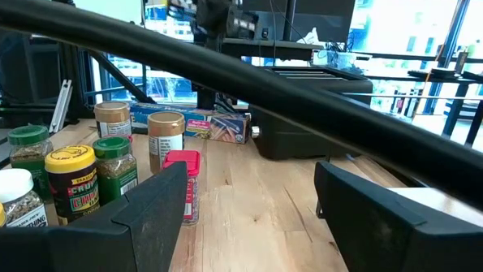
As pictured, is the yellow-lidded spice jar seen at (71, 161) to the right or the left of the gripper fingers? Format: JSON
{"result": "left"}
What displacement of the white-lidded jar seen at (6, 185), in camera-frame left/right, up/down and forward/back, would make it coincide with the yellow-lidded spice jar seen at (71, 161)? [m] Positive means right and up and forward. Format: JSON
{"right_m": 0.03, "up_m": 0.02, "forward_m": 0.04}
